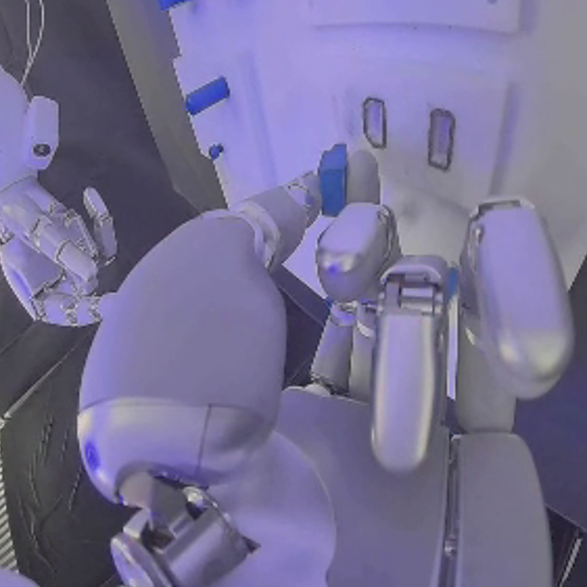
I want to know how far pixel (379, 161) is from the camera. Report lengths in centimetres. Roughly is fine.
~15 cm.

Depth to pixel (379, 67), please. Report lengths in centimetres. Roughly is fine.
~11 cm.

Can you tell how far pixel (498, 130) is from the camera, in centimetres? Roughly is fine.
~9 cm.

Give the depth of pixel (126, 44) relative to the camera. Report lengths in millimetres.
~439 mm.

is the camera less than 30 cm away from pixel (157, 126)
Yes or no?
No.

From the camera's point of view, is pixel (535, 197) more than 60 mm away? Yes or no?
Yes.

